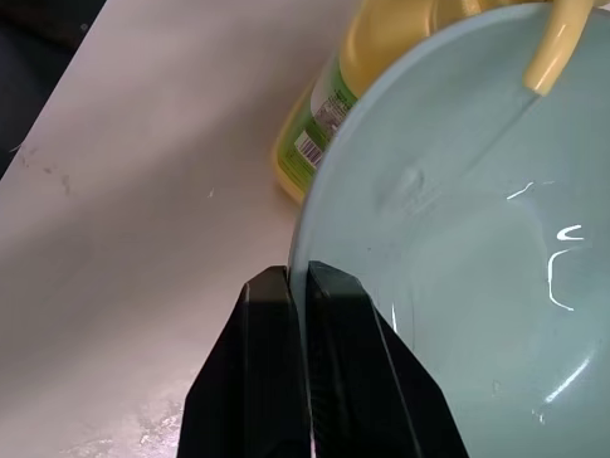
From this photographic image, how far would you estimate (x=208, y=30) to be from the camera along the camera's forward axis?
28.6cm

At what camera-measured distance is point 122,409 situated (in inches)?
9.14

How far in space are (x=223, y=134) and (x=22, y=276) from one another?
4.99 inches

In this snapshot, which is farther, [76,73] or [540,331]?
[76,73]

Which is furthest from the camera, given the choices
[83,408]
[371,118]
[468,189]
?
[83,408]

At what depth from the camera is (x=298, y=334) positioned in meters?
0.073

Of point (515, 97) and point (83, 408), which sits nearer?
point (515, 97)

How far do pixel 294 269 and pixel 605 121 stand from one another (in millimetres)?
96

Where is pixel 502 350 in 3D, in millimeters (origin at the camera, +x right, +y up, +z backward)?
(56, -34, -143)

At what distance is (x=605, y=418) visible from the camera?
0.144m

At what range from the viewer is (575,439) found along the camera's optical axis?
14.2 cm

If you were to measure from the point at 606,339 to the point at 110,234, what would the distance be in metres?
0.214

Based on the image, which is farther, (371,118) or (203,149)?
(203,149)

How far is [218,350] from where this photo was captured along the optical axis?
0.237ft

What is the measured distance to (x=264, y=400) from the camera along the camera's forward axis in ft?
0.204

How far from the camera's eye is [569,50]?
0.100 meters

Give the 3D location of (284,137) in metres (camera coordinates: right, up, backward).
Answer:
(-0.011, 0.047, -0.257)

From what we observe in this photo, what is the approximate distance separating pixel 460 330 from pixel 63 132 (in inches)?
8.53

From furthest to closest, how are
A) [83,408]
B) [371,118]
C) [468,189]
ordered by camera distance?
1. [83,408]
2. [468,189]
3. [371,118]

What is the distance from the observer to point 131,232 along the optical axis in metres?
0.251

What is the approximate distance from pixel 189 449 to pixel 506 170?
0.110 metres

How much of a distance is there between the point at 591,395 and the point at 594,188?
60 mm

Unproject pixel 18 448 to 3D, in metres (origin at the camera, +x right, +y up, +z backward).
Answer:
(-0.134, -0.102, -0.220)
